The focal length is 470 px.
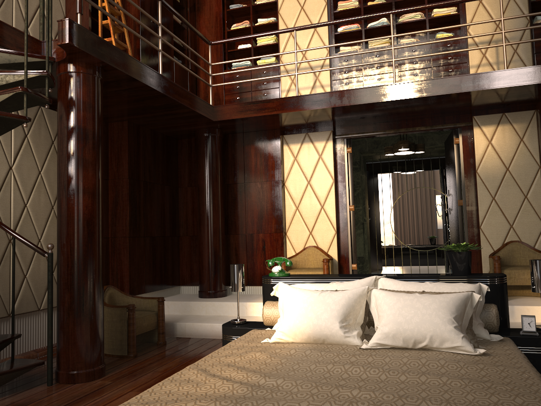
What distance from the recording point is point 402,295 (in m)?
2.32

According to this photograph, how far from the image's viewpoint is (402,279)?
294 cm

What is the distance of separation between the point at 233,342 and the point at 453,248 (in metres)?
1.49

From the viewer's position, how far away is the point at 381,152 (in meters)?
6.90

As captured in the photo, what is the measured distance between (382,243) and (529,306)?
3.05 m

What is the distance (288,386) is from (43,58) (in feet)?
8.62

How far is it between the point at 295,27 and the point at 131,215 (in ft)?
8.49

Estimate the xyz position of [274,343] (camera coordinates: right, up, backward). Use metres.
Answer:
(0.02, -0.73, -2.42)

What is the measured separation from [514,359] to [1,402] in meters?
2.83

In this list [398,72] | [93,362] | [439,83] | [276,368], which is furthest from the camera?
[398,72]

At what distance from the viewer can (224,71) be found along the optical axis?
5.95 m

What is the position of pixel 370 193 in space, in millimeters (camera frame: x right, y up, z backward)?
(1514, 141, -7121)

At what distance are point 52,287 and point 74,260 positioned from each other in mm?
222

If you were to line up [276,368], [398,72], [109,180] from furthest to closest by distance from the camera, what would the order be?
[398,72]
[109,180]
[276,368]

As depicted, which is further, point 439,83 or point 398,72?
point 398,72

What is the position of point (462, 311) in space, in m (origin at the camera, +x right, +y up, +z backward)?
(0.91, -0.52, -2.23)

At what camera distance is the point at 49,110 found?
165 inches

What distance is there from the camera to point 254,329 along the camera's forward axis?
2.95m

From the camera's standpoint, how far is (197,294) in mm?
5627

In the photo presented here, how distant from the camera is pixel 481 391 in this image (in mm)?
1596

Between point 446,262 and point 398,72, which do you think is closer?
point 398,72

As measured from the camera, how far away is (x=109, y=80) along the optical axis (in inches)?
145

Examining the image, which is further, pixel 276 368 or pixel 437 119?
pixel 437 119
